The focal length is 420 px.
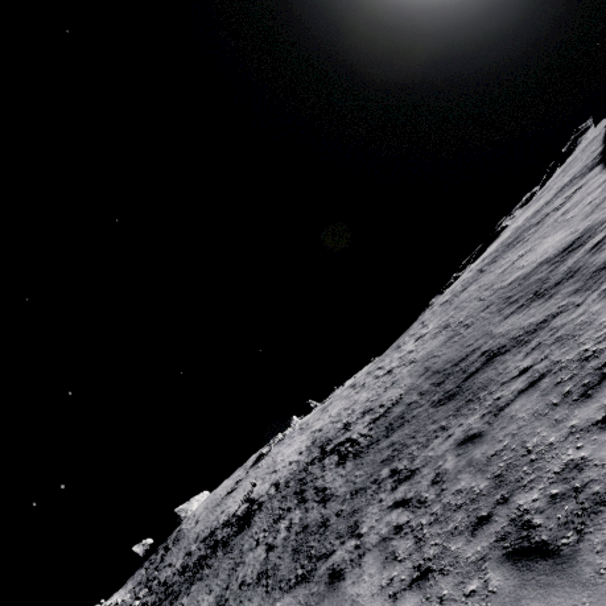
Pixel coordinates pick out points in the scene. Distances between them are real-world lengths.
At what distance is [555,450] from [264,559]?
12860mm

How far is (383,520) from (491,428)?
3349 millimetres

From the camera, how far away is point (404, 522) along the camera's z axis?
8137 mm

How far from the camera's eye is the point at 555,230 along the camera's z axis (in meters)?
18.7

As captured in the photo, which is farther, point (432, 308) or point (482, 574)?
point (432, 308)

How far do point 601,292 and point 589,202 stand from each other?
10619 millimetres

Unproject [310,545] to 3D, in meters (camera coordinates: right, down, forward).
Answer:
(0.26, 7.22, 12.17)

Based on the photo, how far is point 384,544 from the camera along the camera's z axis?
8.06 meters

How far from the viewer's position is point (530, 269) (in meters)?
16.4

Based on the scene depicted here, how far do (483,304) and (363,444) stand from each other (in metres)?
8.11

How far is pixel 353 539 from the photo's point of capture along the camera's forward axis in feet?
32.2

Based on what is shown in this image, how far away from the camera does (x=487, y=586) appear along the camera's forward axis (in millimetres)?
4586

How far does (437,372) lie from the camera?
1559 centimetres

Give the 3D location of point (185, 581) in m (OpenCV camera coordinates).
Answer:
(-7.28, 17.43, 25.70)

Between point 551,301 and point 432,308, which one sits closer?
point 551,301

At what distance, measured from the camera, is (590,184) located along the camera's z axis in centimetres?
2025

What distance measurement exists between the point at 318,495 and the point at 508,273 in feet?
42.3

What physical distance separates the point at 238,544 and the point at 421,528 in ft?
54.6

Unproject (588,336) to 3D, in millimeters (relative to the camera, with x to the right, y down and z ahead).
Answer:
(5009, 593, 7251)

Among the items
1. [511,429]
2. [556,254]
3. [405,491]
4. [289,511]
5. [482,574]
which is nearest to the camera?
[482,574]

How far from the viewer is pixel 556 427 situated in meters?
5.79

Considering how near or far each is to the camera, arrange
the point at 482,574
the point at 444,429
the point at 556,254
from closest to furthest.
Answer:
the point at 482,574 → the point at 444,429 → the point at 556,254

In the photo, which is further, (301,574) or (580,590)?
(301,574)
